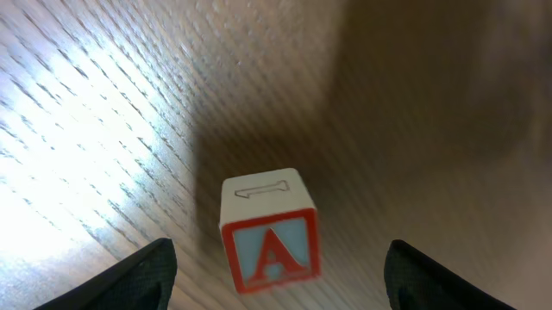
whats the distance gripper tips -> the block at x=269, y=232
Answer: approx. 0.014 meters
